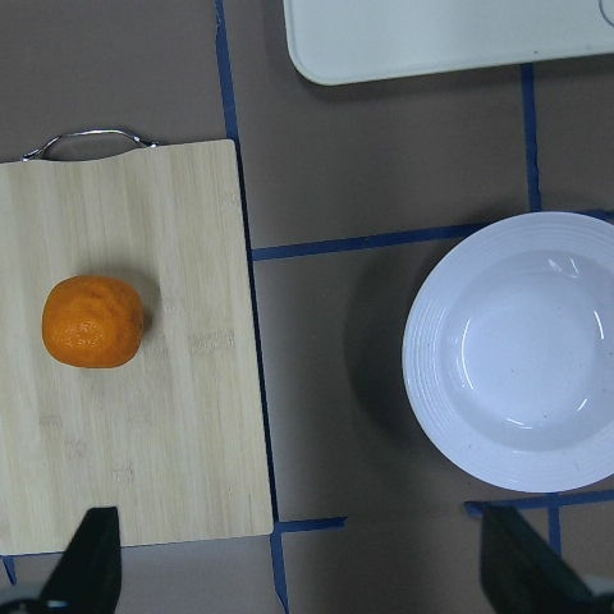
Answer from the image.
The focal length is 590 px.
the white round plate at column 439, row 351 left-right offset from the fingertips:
14cm to the right
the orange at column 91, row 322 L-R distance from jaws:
13cm to the left
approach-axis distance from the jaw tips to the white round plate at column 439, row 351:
31cm
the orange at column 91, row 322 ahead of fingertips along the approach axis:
27cm
